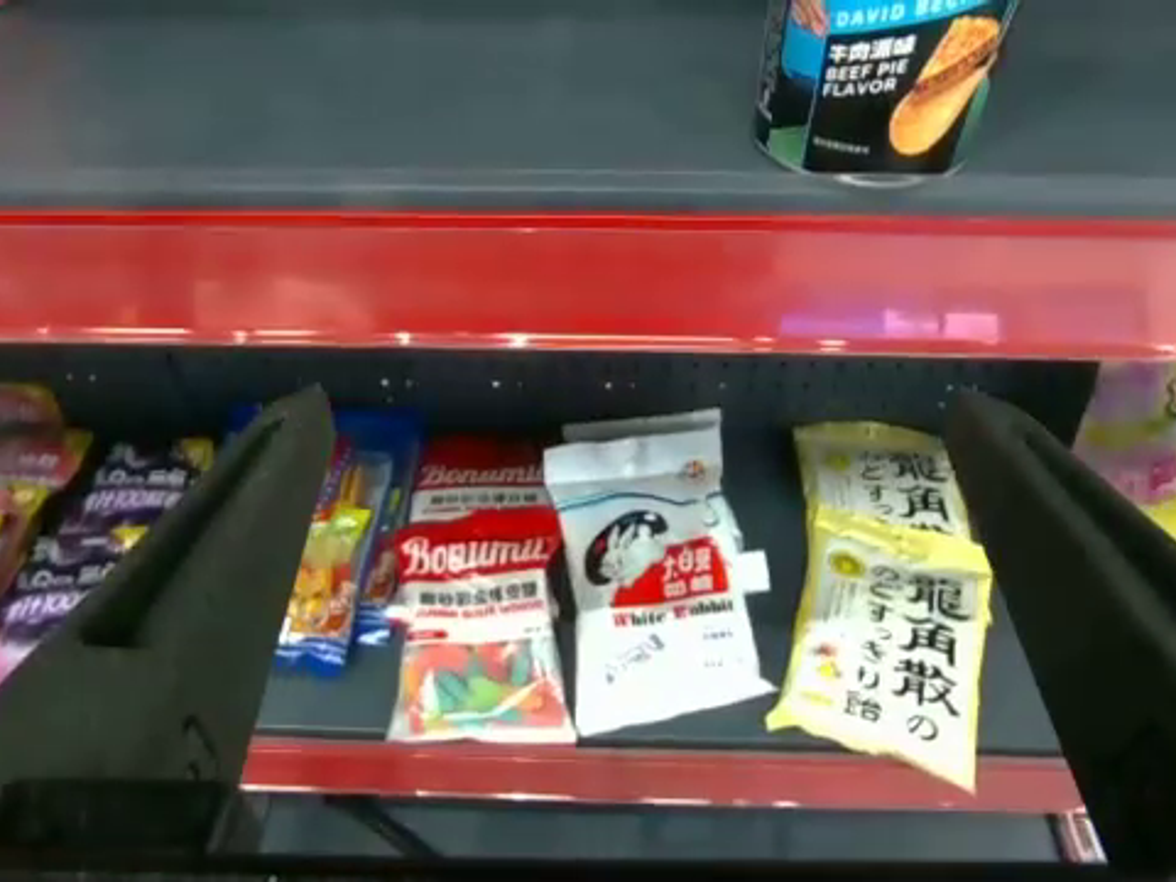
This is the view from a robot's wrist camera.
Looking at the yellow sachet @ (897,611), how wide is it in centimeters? around 12.3 cm
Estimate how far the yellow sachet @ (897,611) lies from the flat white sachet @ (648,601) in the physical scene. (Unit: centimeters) around 18.0 cm
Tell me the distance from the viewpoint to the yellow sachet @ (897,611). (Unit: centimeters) around 57.7 cm
